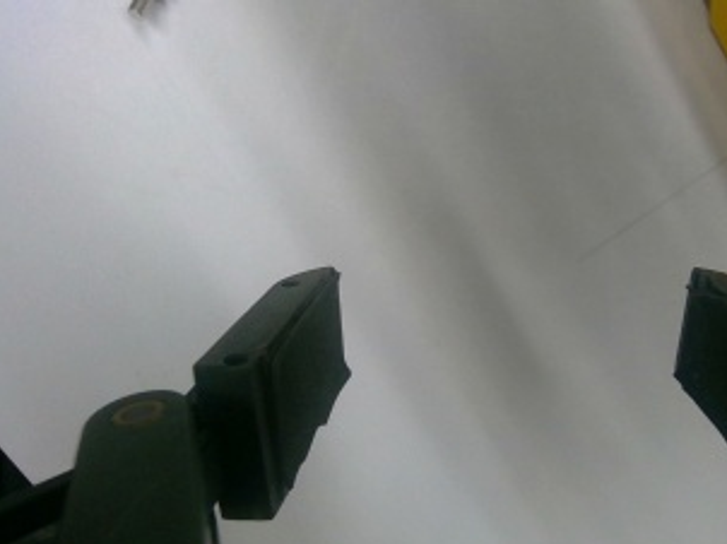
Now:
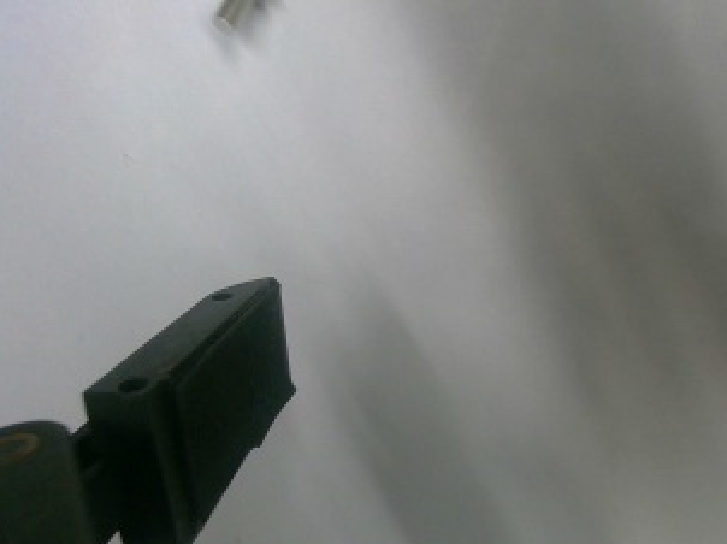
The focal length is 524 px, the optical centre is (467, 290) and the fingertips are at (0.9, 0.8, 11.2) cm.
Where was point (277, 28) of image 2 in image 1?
[175, 14]
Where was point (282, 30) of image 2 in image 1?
[179, 15]
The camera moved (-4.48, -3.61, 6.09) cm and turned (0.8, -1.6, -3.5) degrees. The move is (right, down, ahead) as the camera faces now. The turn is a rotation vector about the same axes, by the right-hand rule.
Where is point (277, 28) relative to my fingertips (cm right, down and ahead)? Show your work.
In image 1: (175, 14)
Lens distortion: small
Without the rotation = (175, 14) rotated by (-0.8, 1.6, 3.5) degrees = (213, 11)
Parallax in x = 213 - 277 = -64 px
Pixels from centre = 213 - 467 = -254 px
Depth = (focal length × move right - pixels from centre × move ahead) / parallax = (524 × (-4.48) - (-254) × 6.09) / (-64) = (-2347.52 - (-1546.86)) / (-64) = -800.66 / (-64) = 12.5 cm
Right of the camera = (x - centre x) × depth / focal length = (277 - 467) × 12.5 / 524 = -4.5 cm
Down from the camera = (y - centre y) × depth / focal length = (28 - 290) × 12.5 / 524 = -6.2 cm
From the fingertips = (right, down, depth) - fingertips = (-4.5, -6.2, 12.5) - (0.9, 0.8, 11.2) = (-5.4, -7.0, 1.3) cm
Is that point where the fingertips would close? no
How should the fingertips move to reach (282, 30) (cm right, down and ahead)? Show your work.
In image 1: (179, 15)
Lens distortion: small
Without the rotation = (179, 15) rotated by (-0.8, 1.6, 3.5) degrees = (216, 12)
Parallax in x = 216 - 282 = -66 px
Pixels from centre = 216 - 467 = -251 px
Depth = (focal length × move right - pixels from centre × move ahead) / parallax = (524 × (-4.48) - (-251) × 6.09) / (-66) = (-2347.52 - (-1528.59)) / (-66) = -818.93 / (-66) = 12.4 cm
Right of the camera = (x - centre x) × depth / focal length = (282 - 467) × 12.4 / 524 = -4.4 cm
Down from the camera = (y - centre y) × depth / focal length = (30 - 290) × 12.4 / 524 = -6.2 cm
From the fingertips = (right, down, depth) - fingertips = (-4.4, -6.2, 12.4) - (0.9, 0.8, 11.2) = (-5.3, -7.0, 1.2) cm
Is that point where the fingertips would close? no
